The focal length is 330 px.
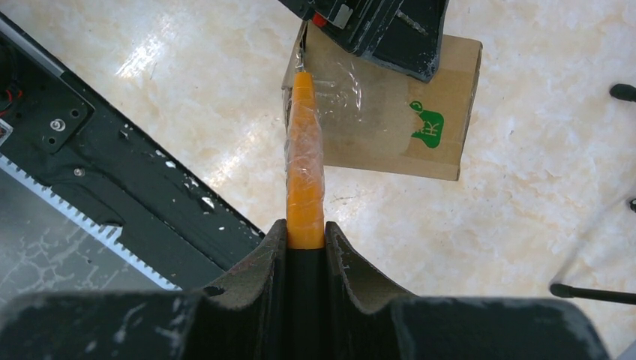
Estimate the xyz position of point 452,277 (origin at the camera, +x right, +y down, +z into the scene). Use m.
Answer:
(0.181, 0.129, 0.434)

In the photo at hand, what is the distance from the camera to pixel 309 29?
190 millimetres

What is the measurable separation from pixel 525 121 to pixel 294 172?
390 millimetres

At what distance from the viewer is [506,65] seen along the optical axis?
393 millimetres

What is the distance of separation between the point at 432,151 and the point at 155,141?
1.011ft

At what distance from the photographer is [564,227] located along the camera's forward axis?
437mm

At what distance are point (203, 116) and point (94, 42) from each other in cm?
13.7

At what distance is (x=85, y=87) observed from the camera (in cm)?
35.4

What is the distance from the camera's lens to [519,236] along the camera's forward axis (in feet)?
1.421

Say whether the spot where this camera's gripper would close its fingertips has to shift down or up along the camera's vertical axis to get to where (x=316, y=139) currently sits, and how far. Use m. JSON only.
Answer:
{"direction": "up", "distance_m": 0.040}

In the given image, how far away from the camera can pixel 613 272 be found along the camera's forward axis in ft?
1.498

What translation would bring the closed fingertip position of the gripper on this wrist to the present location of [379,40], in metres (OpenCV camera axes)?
(0.033, -0.087, 0.003)

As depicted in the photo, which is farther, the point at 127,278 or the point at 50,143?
the point at 127,278

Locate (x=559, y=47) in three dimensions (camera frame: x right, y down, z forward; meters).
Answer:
(0.298, -0.166, 0.396)

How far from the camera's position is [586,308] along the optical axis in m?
0.461

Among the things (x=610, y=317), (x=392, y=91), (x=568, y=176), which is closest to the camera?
(x=392, y=91)

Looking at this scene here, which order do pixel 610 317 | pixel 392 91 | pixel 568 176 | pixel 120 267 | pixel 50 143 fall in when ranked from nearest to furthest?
pixel 392 91
pixel 50 143
pixel 120 267
pixel 568 176
pixel 610 317

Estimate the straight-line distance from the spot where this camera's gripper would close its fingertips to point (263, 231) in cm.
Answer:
26.2

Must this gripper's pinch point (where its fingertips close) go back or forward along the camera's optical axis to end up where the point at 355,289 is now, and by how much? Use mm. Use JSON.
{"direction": "back", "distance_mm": 75}

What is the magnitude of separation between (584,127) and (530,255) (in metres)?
0.181

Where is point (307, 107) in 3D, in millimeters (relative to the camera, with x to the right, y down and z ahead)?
(-5, -36, 158)

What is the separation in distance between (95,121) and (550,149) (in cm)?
55.5

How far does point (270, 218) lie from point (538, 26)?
40.1cm

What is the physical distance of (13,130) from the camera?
1.139 ft

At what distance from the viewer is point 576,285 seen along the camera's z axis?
1.491 ft

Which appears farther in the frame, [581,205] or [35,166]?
[581,205]

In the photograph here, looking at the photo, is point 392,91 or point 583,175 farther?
point 583,175
